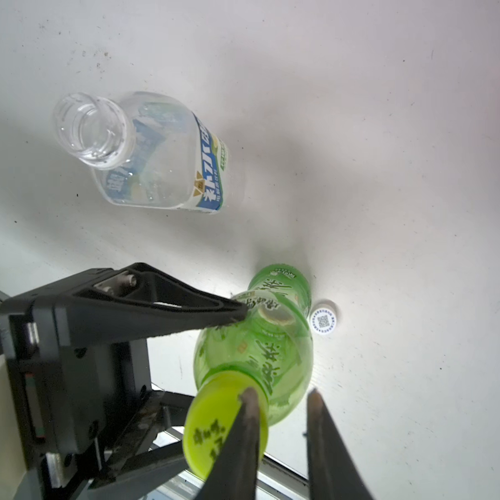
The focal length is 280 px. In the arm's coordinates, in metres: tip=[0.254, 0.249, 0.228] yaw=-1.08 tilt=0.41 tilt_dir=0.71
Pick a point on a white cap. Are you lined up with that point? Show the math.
White cap: pixel (323, 319)
Going straight down, the gripper lands at: (287, 354)
Error right in the picture ≈ 0.029 m
Error up in the picture ≈ -0.035 m, ignoring height (the point only appears above the landing spot because of the viewpoint)
Picture right, in the arm's axes = (cos(yaw), sin(yaw)) = (cos(-1.08), sin(-1.08)) = (0.471, -0.882)
Picture up, in the arm's axes = (-sin(yaw), cos(yaw)) = (0.882, 0.471)
Move = error right × picture right + error up × picture up = 0.029 × (0.471, -0.882) + (-0.035) × (0.882, 0.471) = (-0.017, -0.042) m
Goal = tip + move = (0.254, 0.249) + (-0.017, -0.042) = (0.237, 0.207) m
Distance to move = √((-0.017)² + (-0.042)²) = 0.045 m
Lined up (within 0.02 m)? 0.045 ≥ 0.02, so no
